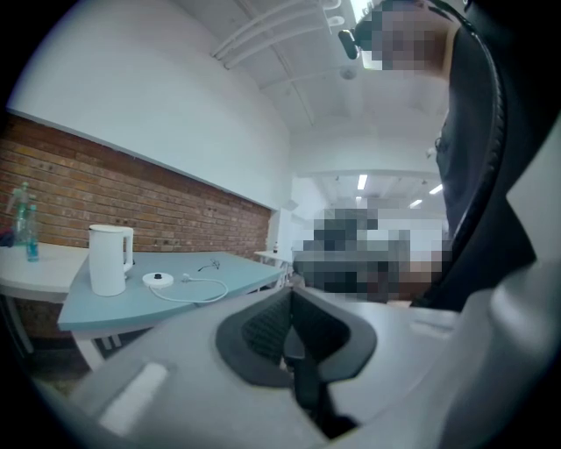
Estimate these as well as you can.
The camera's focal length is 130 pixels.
Prompt: How much extra distance from the camera does pixel (306, 117) have compared with pixel (172, 147)? Answer in a sentence.
Response: Pixel (306, 117) is farther by 1.26 metres.

Prompt: How much extra distance from the camera does pixel (384, 117) have compared with pixel (198, 216)? Answer in a sentence.
Response: Pixel (384, 117) is farther by 0.61 metres.

Prompt: How much extra distance from the camera does pixel (274, 262) have compared with pixel (200, 188)? Answer in a sentence.
Response: Pixel (274, 262) is farther by 0.72 metres.

Prompt: From where this photo was taken, how far away is pixel (304, 122)? Answer in a sentence.
Response: It's 2.12 metres away.

Prompt: Between pixel (200, 188) and pixel (306, 117), what's the distance? Answer in a sentence.
Response: That's roughly 2.18 metres.

